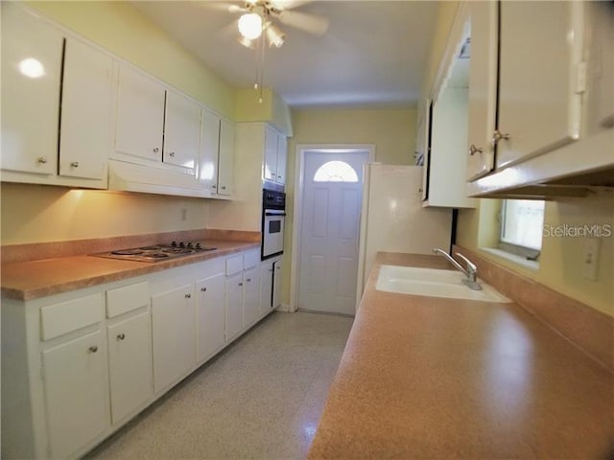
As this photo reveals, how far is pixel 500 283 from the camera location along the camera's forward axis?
4.67 feet

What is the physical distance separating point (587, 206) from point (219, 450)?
75.5 inches

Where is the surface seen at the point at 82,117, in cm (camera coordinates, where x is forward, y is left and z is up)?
(179, 124, 62)

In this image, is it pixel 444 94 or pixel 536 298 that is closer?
pixel 536 298

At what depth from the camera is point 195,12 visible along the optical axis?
83.7 inches

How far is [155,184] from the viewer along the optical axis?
2230 millimetres

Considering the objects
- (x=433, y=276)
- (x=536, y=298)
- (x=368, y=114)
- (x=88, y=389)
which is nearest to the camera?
(x=536, y=298)

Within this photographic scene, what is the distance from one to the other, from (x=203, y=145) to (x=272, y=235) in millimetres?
1259

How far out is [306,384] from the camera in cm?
238

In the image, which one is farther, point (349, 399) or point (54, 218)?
point (54, 218)

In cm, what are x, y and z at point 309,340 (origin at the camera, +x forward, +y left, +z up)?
(322, -2, -110)

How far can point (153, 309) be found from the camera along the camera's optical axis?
1946 mm

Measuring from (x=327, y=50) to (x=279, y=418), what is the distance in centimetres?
263

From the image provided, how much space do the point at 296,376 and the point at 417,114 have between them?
2985 mm

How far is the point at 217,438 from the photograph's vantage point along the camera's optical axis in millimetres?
1792

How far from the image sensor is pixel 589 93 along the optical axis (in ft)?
1.41

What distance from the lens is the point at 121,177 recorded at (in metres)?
1.99

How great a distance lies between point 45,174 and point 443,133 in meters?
2.24

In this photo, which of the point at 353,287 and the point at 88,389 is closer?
the point at 88,389

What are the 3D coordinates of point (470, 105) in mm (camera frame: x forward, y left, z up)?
(1036, -523, 397)

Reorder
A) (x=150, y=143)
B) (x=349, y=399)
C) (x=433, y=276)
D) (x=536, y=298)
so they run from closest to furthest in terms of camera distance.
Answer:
(x=349, y=399) < (x=536, y=298) < (x=433, y=276) < (x=150, y=143)

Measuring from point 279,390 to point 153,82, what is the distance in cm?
237

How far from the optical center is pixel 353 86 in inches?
127
